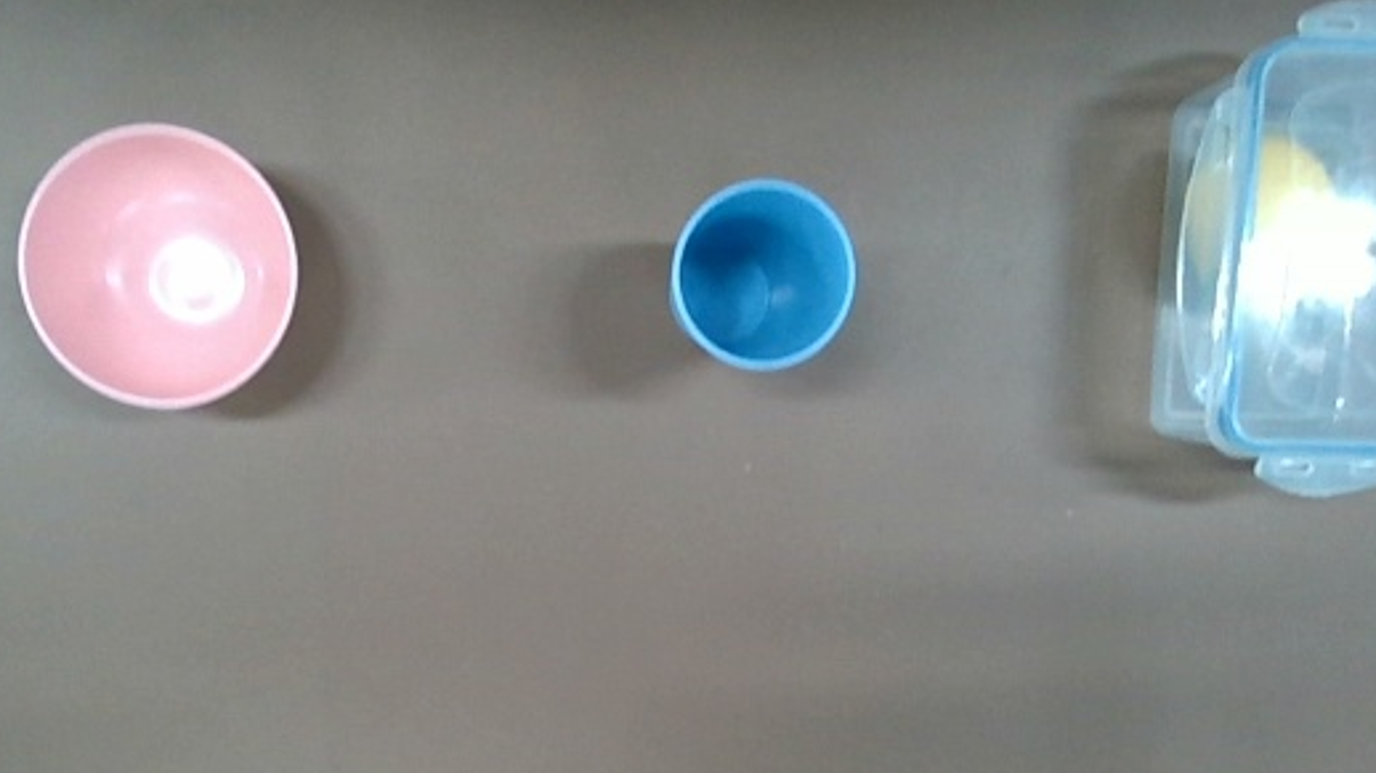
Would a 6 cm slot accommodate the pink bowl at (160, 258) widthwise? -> No.
